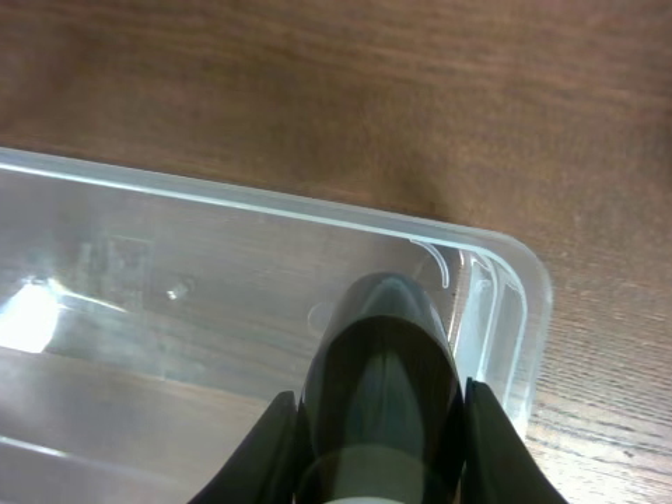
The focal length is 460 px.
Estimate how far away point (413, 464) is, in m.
0.070
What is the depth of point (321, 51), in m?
0.221
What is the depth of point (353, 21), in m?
0.217
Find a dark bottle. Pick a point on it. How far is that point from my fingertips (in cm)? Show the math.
Where the fingertips would meet: at (352, 417), depth: about 9.5 cm
Dark bottle: at (380, 429), depth: about 7.3 cm
Forward = object depth - fingertip depth = 7.3 - 9.5 = -2.2 cm
Right of the fingertips: about 0.5 cm
Down from the fingertips: about -0.6 cm
Straight-line distance = sqrt(forward^2 + right^2 + down^2) = sqrt((-2.2)^2 + 0.5^2 + (-0.6)^2) = 2.3 cm
